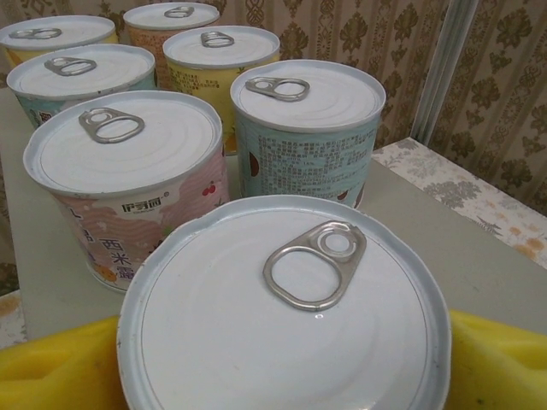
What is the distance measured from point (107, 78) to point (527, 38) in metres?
0.80

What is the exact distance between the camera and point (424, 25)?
0.72 m

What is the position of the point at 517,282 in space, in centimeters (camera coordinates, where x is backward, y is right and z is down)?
(-15.3, 11.2, 3.6)

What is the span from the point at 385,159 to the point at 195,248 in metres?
0.81

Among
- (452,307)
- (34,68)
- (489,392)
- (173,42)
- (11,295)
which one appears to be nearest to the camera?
(489,392)

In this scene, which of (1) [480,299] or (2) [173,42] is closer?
(1) [480,299]

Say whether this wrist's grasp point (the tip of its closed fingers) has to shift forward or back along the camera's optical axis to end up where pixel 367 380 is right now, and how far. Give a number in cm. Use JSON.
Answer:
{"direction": "back", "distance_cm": 2.8}

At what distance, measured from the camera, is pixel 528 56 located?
0.66 meters

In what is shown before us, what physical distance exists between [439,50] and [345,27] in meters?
0.31

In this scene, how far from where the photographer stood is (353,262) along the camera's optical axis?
0.283ft

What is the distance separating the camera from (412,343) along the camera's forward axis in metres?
0.07

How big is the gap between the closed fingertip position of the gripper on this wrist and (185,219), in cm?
6.1

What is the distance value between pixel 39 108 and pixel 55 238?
2.61 inches

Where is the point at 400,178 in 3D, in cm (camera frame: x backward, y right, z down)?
(-20.9, 7.8, -1.7)

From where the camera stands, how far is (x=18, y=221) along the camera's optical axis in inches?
7.11

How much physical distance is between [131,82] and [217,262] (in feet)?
0.42

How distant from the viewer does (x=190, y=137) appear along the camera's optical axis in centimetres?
13.4

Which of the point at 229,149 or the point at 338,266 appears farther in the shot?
the point at 229,149

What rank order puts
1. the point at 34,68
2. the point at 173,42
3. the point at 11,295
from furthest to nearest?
the point at 11,295 > the point at 173,42 > the point at 34,68

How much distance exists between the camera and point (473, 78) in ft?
2.52

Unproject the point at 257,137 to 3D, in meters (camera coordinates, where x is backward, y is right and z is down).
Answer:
(-0.148, -0.008, -0.030)

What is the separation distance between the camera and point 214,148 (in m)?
0.13

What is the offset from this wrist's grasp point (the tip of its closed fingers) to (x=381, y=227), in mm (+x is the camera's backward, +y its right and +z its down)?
(-1, 28, -28)

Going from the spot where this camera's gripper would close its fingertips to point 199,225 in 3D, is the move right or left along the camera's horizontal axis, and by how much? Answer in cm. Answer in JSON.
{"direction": "left", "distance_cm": 2.4}

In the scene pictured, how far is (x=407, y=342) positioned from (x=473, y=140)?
2.957ft

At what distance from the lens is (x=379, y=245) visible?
0.09 metres

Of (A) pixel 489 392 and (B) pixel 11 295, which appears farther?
(B) pixel 11 295
